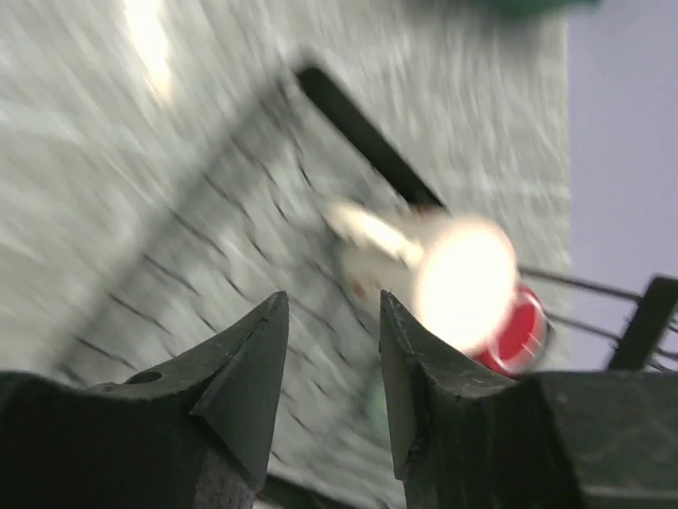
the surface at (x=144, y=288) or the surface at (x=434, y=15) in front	the surface at (x=144, y=288)
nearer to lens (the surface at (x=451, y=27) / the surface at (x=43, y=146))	the surface at (x=43, y=146)
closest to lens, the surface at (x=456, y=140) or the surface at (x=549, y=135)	the surface at (x=456, y=140)
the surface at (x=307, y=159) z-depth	0.368 metres
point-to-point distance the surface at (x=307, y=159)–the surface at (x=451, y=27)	0.213 metres
